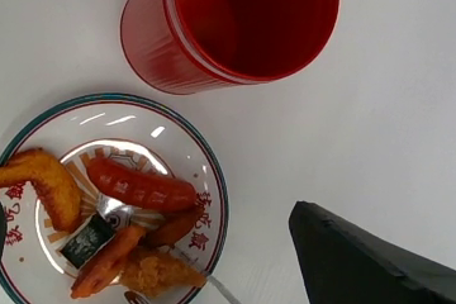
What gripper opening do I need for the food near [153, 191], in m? ~0.03 m
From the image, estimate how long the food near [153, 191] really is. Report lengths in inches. ~4 in
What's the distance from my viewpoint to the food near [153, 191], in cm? ~40 cm
